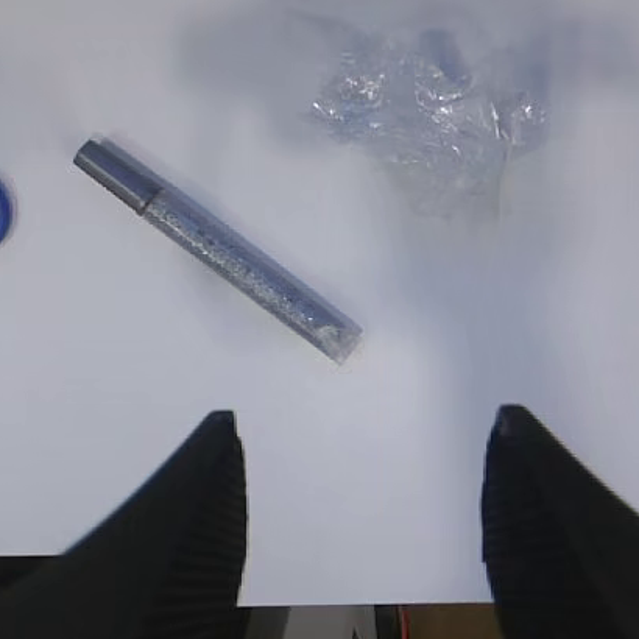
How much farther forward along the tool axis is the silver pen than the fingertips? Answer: 18.1 cm
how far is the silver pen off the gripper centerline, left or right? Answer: left: 6.9 cm
